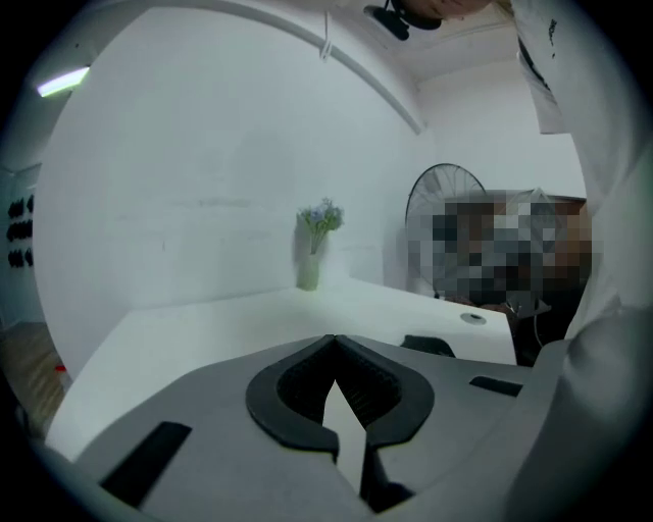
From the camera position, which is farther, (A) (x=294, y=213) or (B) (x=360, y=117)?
(B) (x=360, y=117)

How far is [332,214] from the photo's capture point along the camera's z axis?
46.1cm

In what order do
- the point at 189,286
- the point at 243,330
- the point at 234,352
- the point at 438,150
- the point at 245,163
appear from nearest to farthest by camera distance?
the point at 234,352
the point at 243,330
the point at 189,286
the point at 245,163
the point at 438,150

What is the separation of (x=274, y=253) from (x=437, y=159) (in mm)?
1802

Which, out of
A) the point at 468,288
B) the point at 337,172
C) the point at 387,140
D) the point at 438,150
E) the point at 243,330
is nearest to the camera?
the point at 468,288

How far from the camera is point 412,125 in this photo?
1.136 metres

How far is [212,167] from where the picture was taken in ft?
1.108

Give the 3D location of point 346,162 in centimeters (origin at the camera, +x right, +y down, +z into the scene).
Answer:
(7.8, -45.9, 65.3)

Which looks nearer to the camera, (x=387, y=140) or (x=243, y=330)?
(x=243, y=330)

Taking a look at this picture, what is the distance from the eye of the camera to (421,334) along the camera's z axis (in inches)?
10.27

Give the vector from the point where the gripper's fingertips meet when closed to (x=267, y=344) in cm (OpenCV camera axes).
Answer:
(-11.3, 9.0, 12.3)

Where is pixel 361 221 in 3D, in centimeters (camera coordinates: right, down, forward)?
(15.8, -19.0, 74.4)

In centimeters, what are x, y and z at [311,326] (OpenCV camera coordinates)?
(-3.7, 13.7, 29.9)

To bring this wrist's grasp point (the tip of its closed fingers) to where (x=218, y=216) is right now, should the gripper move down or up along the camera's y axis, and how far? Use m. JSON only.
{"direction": "up", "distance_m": 0.175}

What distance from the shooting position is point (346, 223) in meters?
0.679

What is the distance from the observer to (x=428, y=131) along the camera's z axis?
1241 mm

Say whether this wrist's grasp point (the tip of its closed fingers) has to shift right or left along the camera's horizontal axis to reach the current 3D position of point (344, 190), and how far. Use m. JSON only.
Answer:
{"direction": "right", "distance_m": 0.058}

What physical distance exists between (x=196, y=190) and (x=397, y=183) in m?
1.113

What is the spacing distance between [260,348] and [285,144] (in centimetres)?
61.2

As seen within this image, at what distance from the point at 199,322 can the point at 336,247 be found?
1.746ft

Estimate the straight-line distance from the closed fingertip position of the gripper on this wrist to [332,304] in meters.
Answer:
0.310

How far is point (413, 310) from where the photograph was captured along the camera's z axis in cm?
36.7

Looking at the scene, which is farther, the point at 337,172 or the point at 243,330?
the point at 337,172

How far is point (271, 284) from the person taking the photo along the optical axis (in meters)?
0.488

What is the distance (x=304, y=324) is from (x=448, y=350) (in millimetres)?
276

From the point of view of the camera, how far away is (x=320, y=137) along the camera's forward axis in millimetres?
550

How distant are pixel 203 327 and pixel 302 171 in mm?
561
